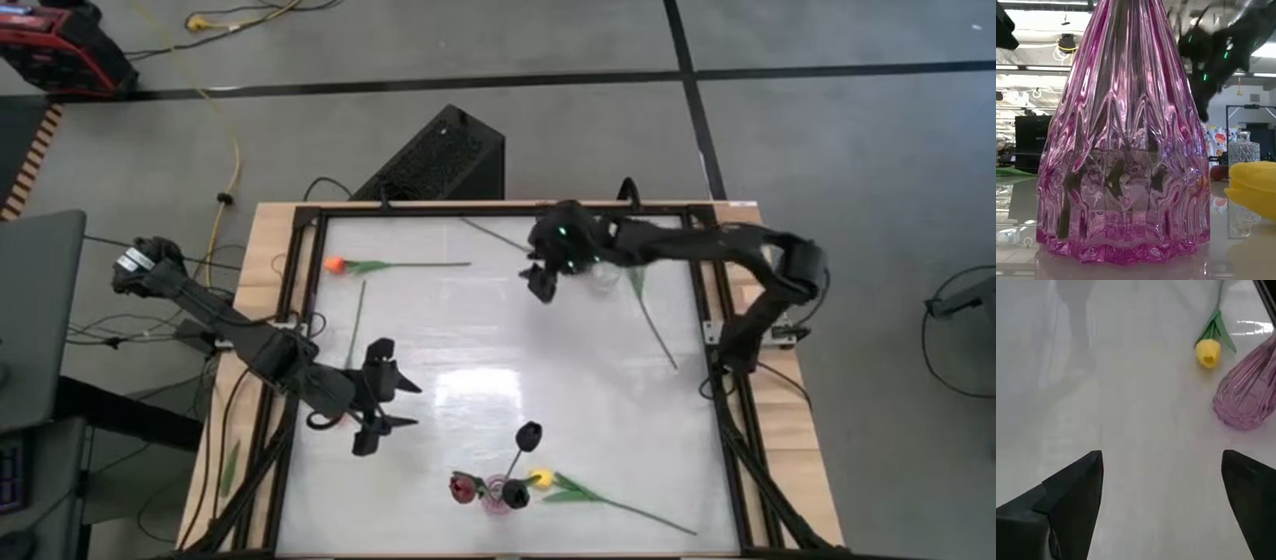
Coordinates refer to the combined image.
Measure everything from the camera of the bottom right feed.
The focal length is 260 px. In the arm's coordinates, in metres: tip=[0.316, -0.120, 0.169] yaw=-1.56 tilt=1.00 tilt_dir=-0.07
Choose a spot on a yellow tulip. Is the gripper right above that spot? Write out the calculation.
Yellow tulip: at (1208, 353)
Where the gripper would land: (1130, 547)
Error right in the image ≈ 0.094 m
Error up in the image ≈ 0.223 m
Image right, in the arm's axes = (cos(yaw), sin(yaw)) = (cos(-1.56), sin(-1.56)) = (0.011, -1.000)
Image up, in the arm's axes = (-sin(yaw), cos(yaw)) = (1.000, 0.011)
Move = error right × image right + error up × image up = 0.094 × (0.011, -1.000) + 0.223 × (1.000, 0.011) = (0.224, -0.092) m
Target = tip + move = (0.316, -0.120) + (0.224, -0.092) = (0.540, -0.212) m
Distance to move = √(0.224² + (-0.092)²) = 0.242 m
Lined up (within 0.02 m)? 0.242 ≥ 0.02, so no
